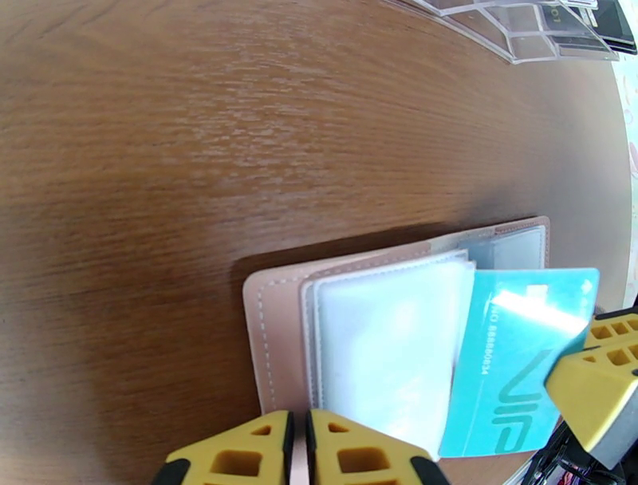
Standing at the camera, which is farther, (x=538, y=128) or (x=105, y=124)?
(x=538, y=128)

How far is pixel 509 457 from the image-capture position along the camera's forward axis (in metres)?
0.170

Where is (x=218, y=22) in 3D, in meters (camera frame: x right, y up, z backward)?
(-0.023, 0.060, -0.069)

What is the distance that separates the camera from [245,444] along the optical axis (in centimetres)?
6.9

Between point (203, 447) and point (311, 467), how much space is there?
3.1cm

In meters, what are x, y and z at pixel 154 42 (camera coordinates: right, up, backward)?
(-0.037, 0.052, -0.064)

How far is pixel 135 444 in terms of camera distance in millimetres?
73

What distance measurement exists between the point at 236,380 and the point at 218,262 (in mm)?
32

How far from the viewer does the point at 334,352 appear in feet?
0.277

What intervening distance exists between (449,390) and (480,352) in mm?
18

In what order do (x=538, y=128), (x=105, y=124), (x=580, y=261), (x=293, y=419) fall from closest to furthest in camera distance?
(x=105, y=124), (x=293, y=419), (x=538, y=128), (x=580, y=261)

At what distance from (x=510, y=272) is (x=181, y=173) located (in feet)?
0.317

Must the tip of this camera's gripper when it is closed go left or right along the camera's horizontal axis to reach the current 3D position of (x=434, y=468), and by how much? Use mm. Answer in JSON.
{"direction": "right", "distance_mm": 25}

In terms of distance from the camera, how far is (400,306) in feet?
0.292

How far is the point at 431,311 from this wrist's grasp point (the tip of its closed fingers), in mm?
47

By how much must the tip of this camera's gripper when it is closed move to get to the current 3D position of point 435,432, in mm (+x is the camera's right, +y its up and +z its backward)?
(47, -19, -14)

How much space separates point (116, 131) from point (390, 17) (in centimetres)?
9.2

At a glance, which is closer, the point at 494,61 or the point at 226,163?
the point at 226,163

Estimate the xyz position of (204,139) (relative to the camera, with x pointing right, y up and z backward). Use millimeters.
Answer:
(-23, 26, -73)

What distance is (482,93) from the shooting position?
0.109 meters

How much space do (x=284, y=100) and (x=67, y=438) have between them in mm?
112

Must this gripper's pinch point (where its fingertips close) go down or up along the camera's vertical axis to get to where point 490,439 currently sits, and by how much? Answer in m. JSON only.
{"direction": "down", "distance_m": 0.026}

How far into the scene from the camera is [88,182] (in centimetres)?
6.3

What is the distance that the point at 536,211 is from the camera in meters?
0.133

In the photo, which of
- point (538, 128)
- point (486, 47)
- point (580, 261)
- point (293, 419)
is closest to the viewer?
point (293, 419)

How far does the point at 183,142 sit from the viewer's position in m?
0.071

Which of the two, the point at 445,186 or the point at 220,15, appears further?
the point at 445,186
